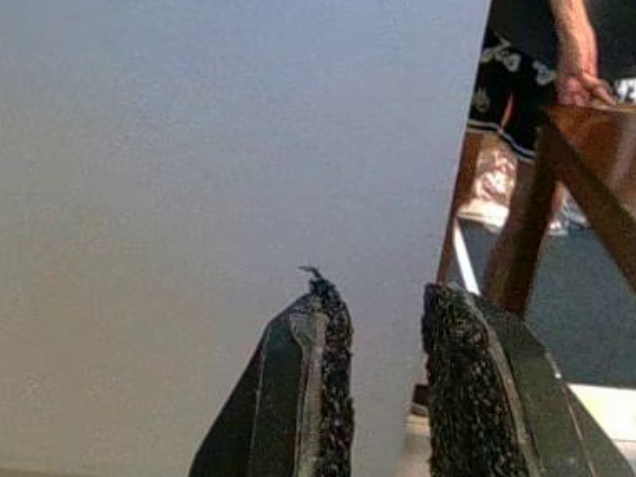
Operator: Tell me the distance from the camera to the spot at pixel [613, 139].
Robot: About 93.3cm.
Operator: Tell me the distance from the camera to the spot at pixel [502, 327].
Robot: About 9.3cm.
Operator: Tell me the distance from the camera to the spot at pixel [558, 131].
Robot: About 97.0cm.
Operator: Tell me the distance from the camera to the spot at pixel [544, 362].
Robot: About 8.7cm.
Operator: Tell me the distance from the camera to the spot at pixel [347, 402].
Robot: About 8.4cm.
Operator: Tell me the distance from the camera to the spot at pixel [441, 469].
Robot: About 9.2cm.
